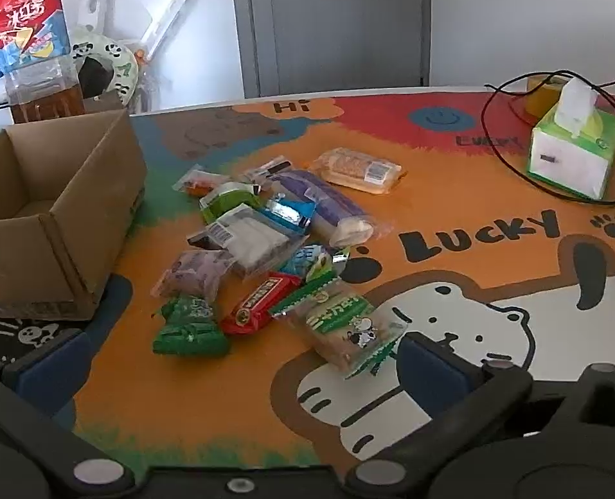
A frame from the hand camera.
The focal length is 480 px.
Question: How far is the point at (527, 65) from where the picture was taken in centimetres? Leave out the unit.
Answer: 130.9

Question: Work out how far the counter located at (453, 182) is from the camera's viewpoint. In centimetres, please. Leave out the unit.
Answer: 50.9

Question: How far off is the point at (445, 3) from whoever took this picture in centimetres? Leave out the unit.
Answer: 179.3

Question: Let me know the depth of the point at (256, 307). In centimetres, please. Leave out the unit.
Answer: 34.0

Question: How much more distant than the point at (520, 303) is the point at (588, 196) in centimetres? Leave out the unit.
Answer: 11.1

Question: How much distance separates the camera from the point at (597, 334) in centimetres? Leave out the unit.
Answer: 32.6

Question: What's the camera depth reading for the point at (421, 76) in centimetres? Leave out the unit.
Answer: 219.0

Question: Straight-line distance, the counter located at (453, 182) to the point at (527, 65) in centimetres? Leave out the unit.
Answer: 107.9

